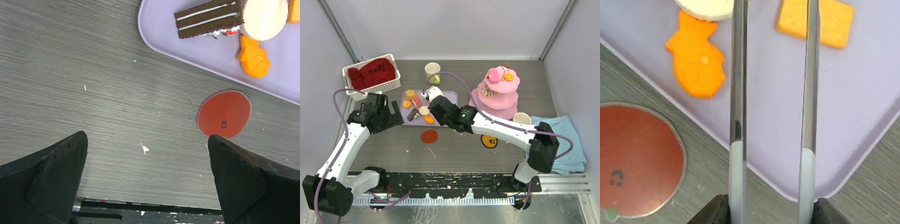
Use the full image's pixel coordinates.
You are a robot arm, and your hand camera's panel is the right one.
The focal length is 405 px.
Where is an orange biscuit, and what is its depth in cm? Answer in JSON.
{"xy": [837, 24], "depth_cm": 30.7}
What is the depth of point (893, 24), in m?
0.326
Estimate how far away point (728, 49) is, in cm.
29.9
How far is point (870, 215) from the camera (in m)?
0.328
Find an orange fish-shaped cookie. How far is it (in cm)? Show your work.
Pixel: (695, 64)
Opposite edges: (672, 58), (719, 49)
Apparent size = √((719 - 672)² + (58 - 49)²) = 48 px
Real size ≈ 3.3 cm
Distance from the camera = focal length · real size / apparent size = 405 · 3.3 / 48 = 27.8 cm
